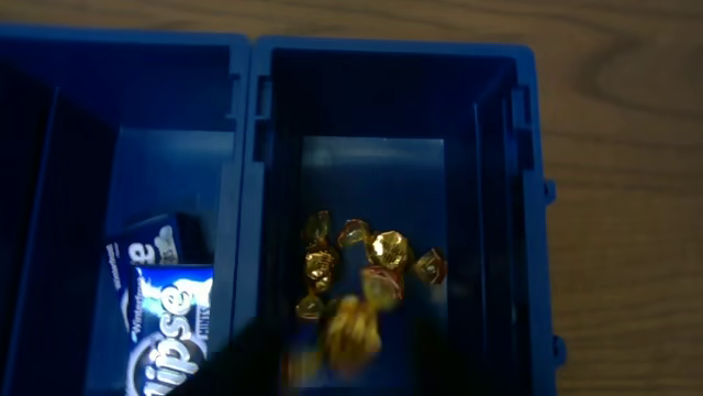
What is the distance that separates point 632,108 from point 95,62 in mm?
283

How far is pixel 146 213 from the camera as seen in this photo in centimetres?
18.7

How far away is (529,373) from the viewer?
110 mm

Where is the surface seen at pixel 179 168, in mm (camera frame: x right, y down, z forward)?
(-91, -18, 192)

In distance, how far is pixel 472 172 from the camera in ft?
0.525

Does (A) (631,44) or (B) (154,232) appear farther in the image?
(A) (631,44)

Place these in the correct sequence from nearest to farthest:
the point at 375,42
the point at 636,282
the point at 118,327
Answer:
the point at 375,42 → the point at 118,327 → the point at 636,282

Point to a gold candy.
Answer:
[349,330]

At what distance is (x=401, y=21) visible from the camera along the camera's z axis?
221mm

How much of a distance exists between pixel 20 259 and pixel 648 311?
0.303m

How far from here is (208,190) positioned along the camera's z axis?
0.627 ft

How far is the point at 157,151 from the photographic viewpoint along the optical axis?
0.193m

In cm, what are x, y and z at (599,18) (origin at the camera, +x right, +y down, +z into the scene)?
(16.0, -11.8, 22.9)

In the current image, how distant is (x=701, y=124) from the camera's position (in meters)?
0.220

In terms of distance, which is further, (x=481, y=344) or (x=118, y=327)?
(x=118, y=327)

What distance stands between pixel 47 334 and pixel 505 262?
187 millimetres

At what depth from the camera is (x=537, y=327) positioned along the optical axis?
110 millimetres

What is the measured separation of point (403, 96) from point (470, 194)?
53 mm
